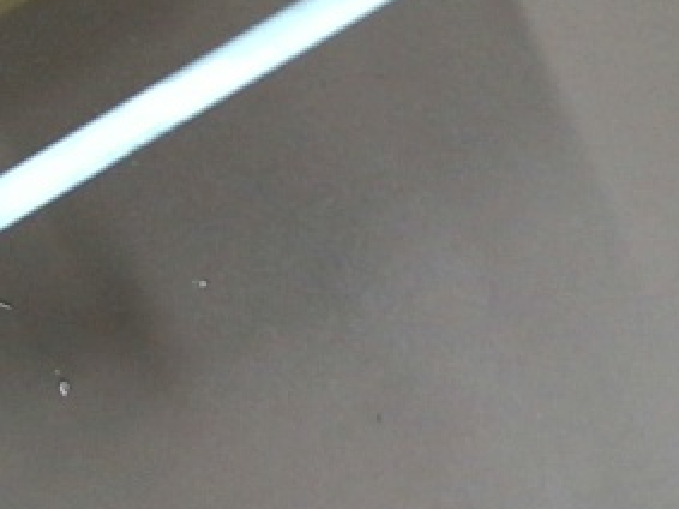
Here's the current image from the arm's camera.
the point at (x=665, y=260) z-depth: 13.4in
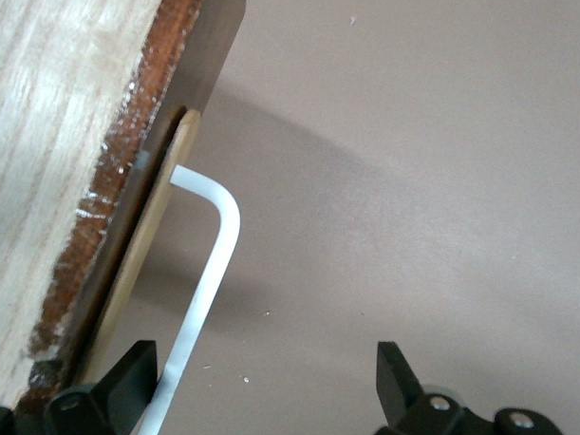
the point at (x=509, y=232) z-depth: 11.9in
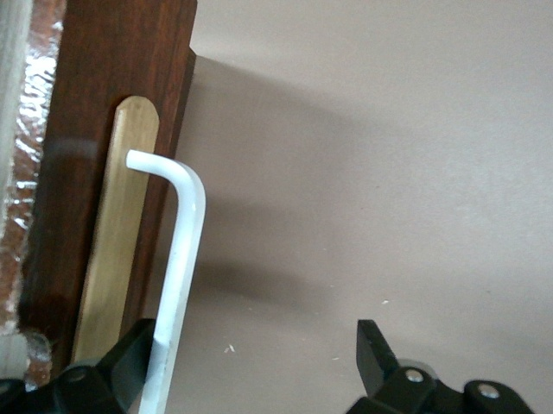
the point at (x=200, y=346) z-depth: 11.3in
